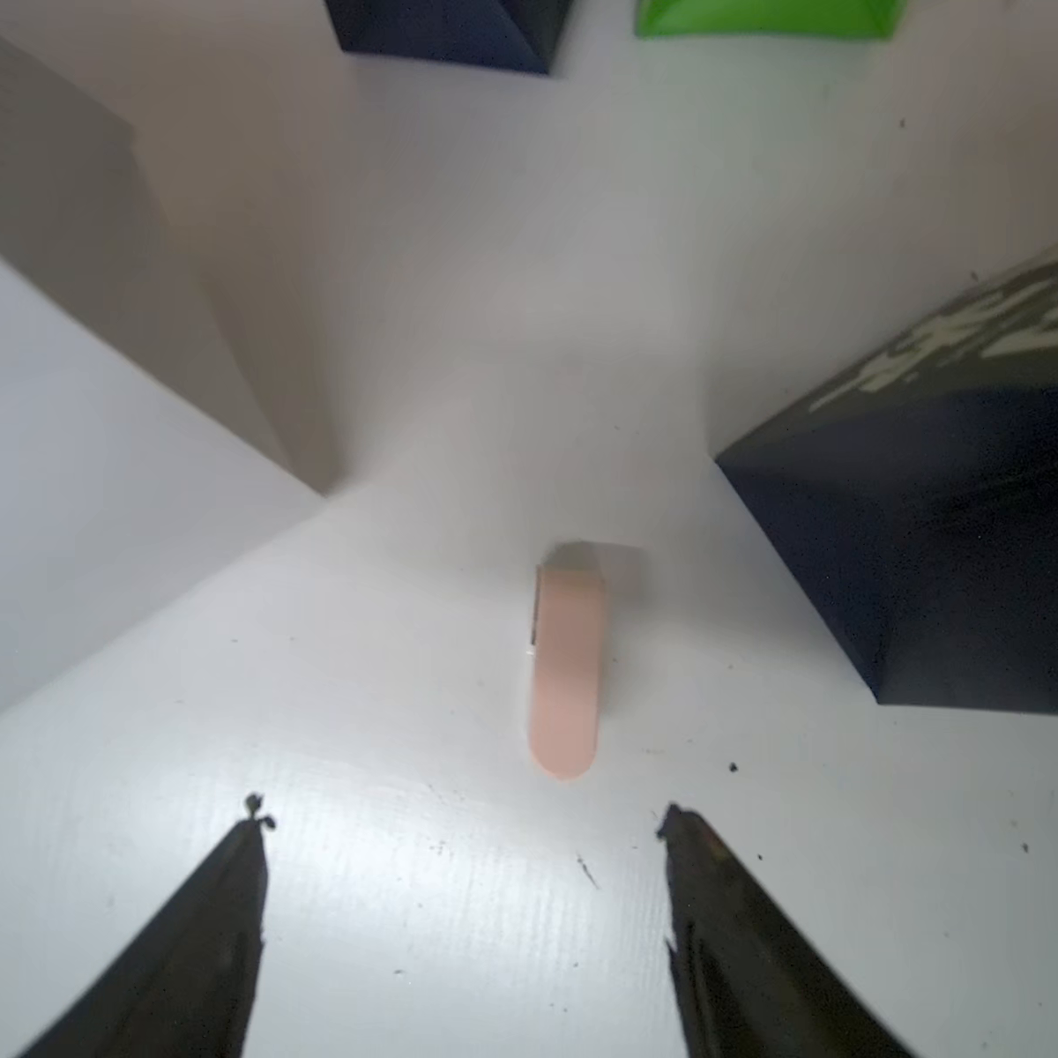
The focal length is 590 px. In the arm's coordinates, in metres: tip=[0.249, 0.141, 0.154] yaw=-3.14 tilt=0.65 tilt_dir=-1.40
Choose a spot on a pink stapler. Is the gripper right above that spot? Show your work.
Pink stapler: pixel (569, 667)
Going straight down, the gripper lands at: (502, 726)
Offset right in the image ~ 0.026 m
Offset up in the image ~ 0.022 m
Image right, in the arm's axes = (cos(yaw), sin(yaw)) = (cos(-3.14), sin(-3.14)) = (-1.000, -0.002)
Image up, in the arm's axes = (-sin(yaw), cos(yaw)) = (0.002, -1.000)
Move = offset right * image right + offset up * image up = 0.026 * (-1.000, -0.002) + 0.022 * (0.002, -1.000) = (-0.026, -0.022) m
Goal = tip + move = (0.249, 0.141) + (-0.026, -0.022) = (0.223, 0.119) m
Distance to move = sqrt((-0.026)**2 + (-0.022)**2) = 0.034 m
Lined up (within 0.02 m)? 0.034 >= 0.02, so no
